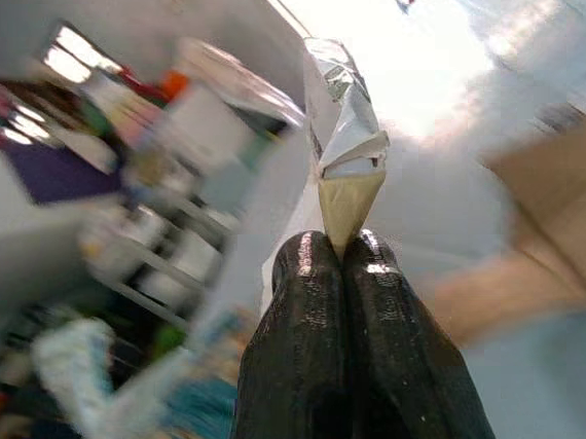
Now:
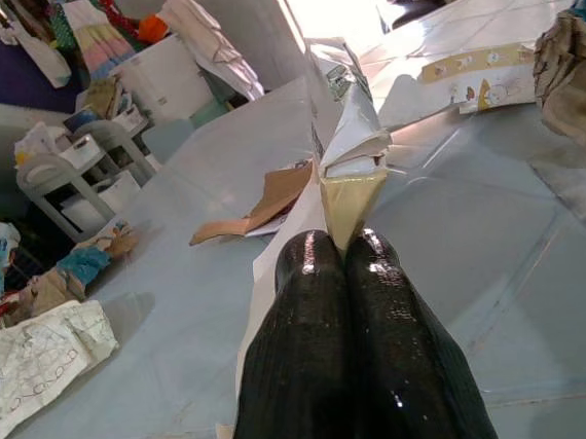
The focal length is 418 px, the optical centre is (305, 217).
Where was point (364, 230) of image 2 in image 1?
on the gripper
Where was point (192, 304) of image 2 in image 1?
out of view
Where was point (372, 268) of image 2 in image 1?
on the gripper
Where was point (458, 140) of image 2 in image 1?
out of view
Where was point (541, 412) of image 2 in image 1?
out of view
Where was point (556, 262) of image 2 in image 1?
out of view
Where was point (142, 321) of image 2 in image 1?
out of view
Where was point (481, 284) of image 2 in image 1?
out of view
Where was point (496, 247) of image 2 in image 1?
out of view
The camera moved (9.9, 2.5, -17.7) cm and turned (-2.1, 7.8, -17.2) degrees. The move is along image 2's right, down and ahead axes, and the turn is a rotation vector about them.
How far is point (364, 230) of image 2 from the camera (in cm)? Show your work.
Match in image 1: it moves with the camera, so can't triangulate
Estimated depth ≈ 9.4 cm
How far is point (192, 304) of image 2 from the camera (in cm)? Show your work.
Match in image 1: out of view, so can't triangulate
Estimated depth ≈ 28.4 cm
